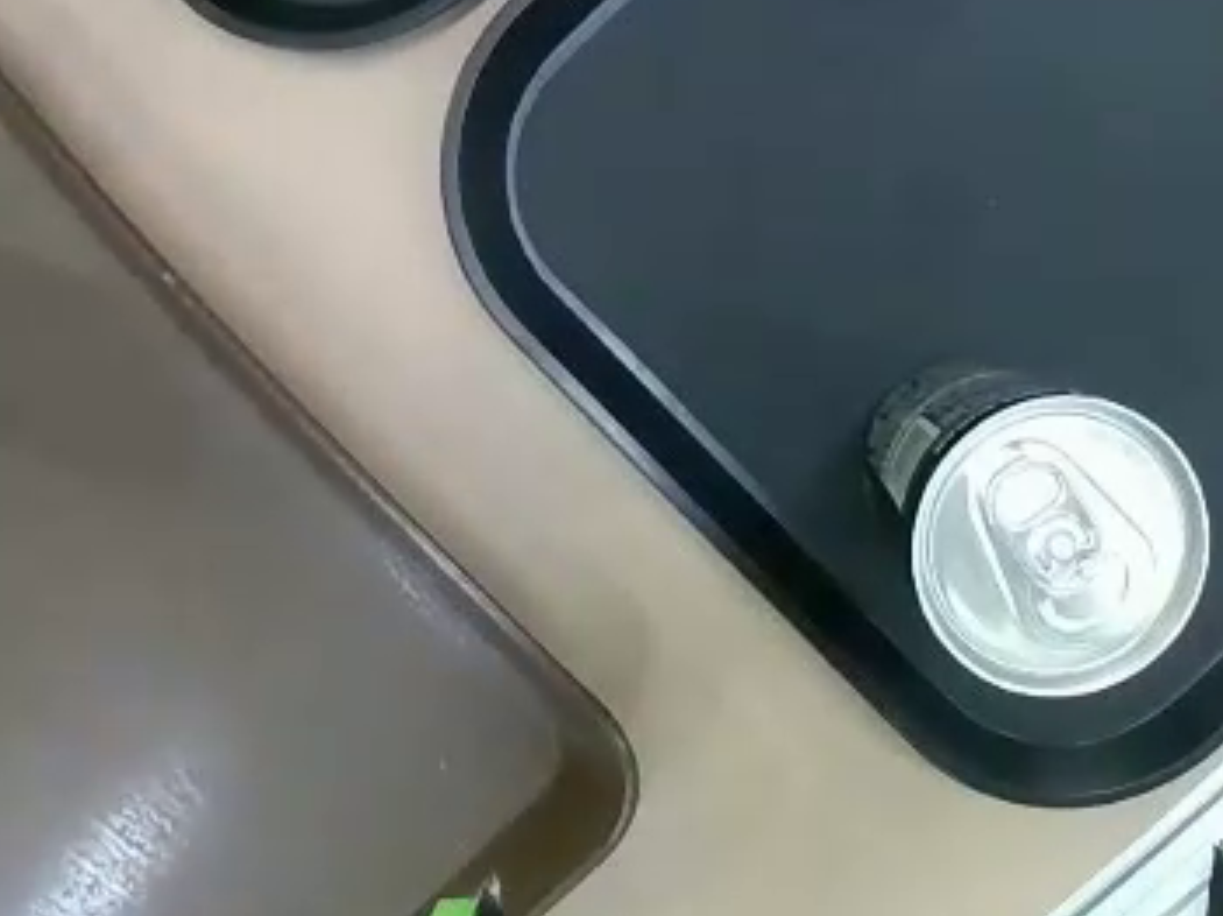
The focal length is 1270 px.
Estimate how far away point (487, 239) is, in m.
0.31
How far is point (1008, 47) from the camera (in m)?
0.30
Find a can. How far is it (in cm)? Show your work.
Pixel: (1053, 505)
Edge pixels: (914, 566), (1194, 468)
Apparent size = sqrt((1194 - 914)^2 + (566 - 468)^2) = 297 px
Physical size ≈ 5.1 cm
Depth = focal length * physical size / apparent size = 1270 * 5.1 / 297 = 21.8 cm
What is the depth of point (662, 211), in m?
0.31
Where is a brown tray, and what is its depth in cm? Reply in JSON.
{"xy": [82, 711], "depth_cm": 33.5}
